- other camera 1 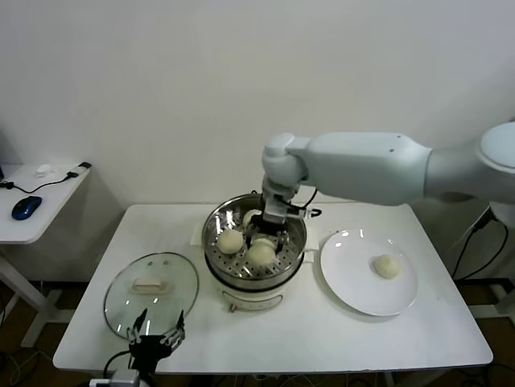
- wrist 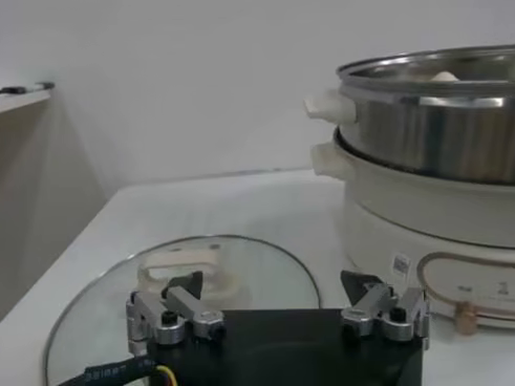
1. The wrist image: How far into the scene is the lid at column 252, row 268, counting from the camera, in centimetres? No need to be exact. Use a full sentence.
The camera depth at the lid at column 252, row 268 is 42cm.
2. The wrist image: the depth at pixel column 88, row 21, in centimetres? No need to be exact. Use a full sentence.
The range from the camera to pixel column 88, row 21 is 60cm.
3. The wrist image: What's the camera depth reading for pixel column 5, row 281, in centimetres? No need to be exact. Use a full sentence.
The camera is separated from pixel column 5, row 281 by 83cm.
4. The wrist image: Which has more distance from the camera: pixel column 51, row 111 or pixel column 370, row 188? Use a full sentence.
When pixel column 370, row 188 and pixel column 51, row 111 are compared by camera distance, the farther is pixel column 51, row 111.
